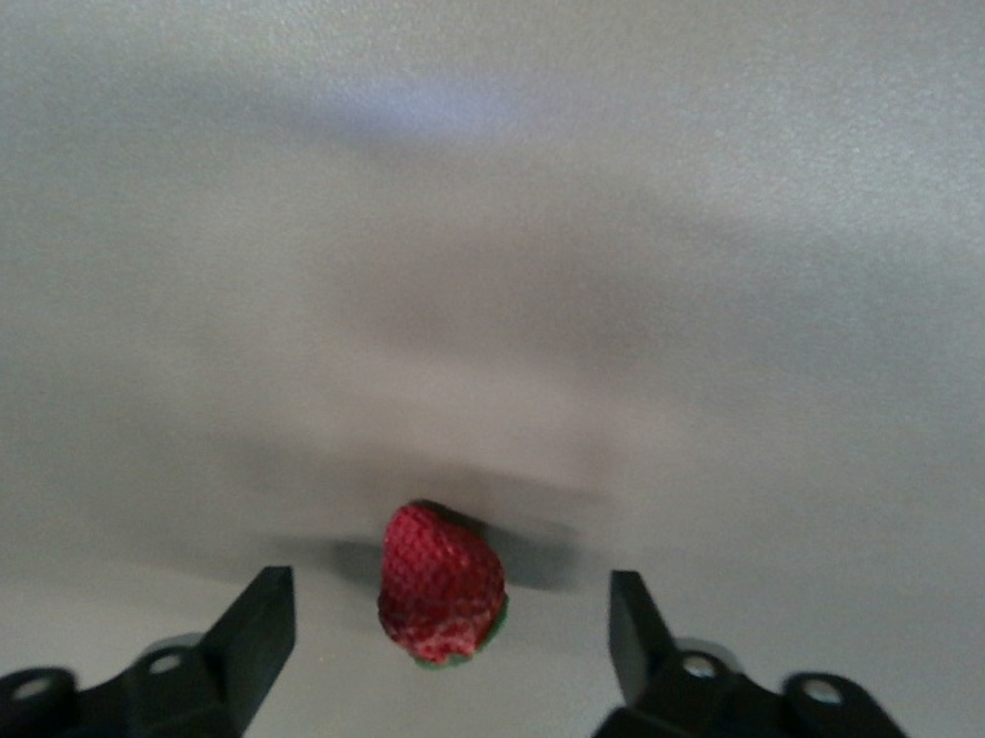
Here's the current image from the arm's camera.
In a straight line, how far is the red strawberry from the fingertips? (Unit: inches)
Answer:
1.1 inches away.
